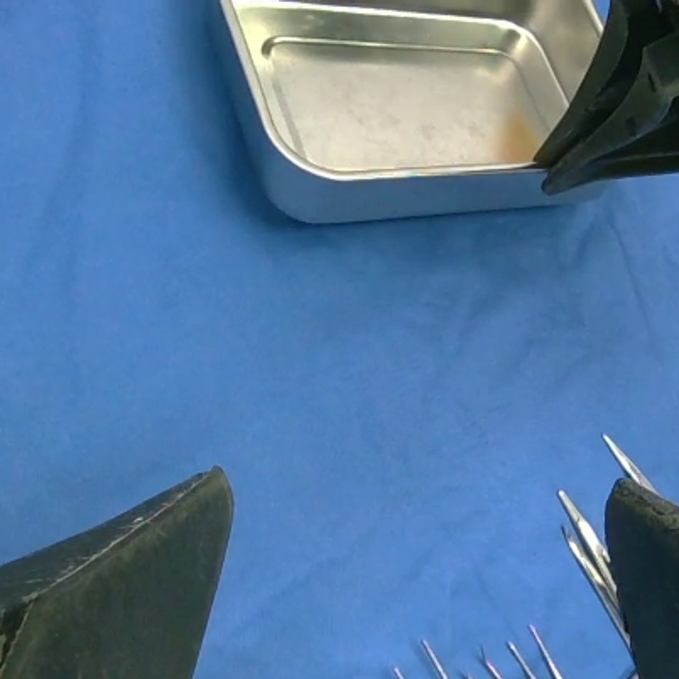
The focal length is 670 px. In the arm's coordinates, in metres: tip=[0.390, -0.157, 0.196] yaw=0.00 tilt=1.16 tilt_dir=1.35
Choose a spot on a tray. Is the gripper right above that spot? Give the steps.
Tray: at (394, 108)
Spot straight below the gripper: (241, 529)
Gap right in the image: about 0.070 m
Gap up in the image: about 0.244 m
Image right, in the arm's axes = (cos(yaw), sin(yaw)) = (cos(0.00), sin(0.00)) = (1.000, 0.000)
Image up, in the arm's axes = (-sin(yaw), cos(yaw)) = (0.000, 1.000)
Move = gap right * image right + gap up * image up = 0.070 * (1.000, 0.000) + 0.244 * (0.000, 1.000) = (0.070, 0.244) m
Target = tip + move = (0.390, -0.157) + (0.070, 0.244) = (0.460, 0.087) m
Distance to move = sqrt(0.070^2 + 0.244^2) = 0.254 m
Lined up (within 0.02 m)? 0.254 >= 0.02, so no
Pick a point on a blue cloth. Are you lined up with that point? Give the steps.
Blue cloth: at (117, 328)
Spot straight below the gripper: (241, 529)
Gap right in the image: about -0.061 m
Gap up in the image: about 0.086 m
Image right, in the arm's axes = (cos(yaw), sin(yaw)) = (cos(0.00), sin(0.00)) = (1.000, 0.000)
Image up, in the arm's axes = (-sin(yaw), cos(yaw)) = (0.000, 1.000)
Move = gap right * image right + gap up * image up = -0.061 * (1.000, 0.000) + 0.086 * (0.000, 1.000) = (-0.061, 0.086) m
Target = tip + move = (0.390, -0.157) + (-0.061, 0.086) = (0.329, -0.071) m
Distance to move = sqrt((-0.061)^2 + 0.086^2) = 0.105 m
Lined up (within 0.02 m)? 0.105 >= 0.02, so no
